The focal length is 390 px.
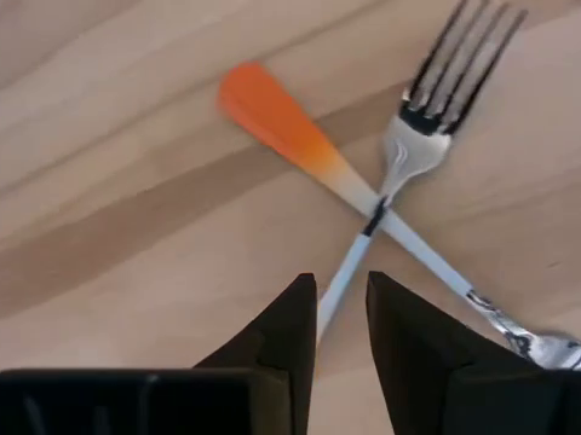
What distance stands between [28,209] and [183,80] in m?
0.090

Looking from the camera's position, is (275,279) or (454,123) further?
(275,279)

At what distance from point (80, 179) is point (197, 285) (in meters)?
0.065

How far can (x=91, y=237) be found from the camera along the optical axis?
166mm

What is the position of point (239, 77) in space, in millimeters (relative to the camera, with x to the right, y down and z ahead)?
(-18, -50, 140)

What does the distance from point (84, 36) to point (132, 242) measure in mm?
82

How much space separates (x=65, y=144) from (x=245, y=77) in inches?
3.19

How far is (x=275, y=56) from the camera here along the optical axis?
0.137 meters

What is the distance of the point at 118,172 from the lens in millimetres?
159

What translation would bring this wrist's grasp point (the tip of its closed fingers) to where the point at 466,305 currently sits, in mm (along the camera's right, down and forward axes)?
(46, 11, 25)

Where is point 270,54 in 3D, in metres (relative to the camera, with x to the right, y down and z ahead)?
(-0.007, -0.057, 0.138)

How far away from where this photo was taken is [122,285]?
0.543 ft

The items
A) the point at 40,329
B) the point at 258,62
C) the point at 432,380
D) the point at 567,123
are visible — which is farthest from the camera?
the point at 40,329

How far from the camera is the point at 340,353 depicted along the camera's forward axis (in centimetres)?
14.7

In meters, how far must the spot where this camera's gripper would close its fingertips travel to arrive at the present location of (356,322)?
0.041

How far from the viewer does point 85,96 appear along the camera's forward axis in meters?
0.157

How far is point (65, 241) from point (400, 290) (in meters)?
0.144

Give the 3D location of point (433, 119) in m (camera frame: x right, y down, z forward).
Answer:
(0.047, -0.032, 0.127)

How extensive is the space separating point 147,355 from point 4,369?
0.274ft

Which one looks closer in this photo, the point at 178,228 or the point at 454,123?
the point at 454,123

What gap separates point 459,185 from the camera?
12.9 centimetres

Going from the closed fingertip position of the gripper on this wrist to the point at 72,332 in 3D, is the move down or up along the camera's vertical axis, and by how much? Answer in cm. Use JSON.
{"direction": "down", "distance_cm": 3.2}

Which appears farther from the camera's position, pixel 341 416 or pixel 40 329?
pixel 40 329

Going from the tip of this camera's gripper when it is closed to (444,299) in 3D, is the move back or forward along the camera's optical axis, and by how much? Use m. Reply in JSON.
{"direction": "forward", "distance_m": 0.026}

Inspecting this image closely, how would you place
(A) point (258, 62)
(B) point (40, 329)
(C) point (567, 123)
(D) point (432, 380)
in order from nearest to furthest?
(D) point (432, 380)
(C) point (567, 123)
(A) point (258, 62)
(B) point (40, 329)

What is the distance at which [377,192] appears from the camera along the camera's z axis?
0.443 ft

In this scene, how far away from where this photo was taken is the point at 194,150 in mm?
150
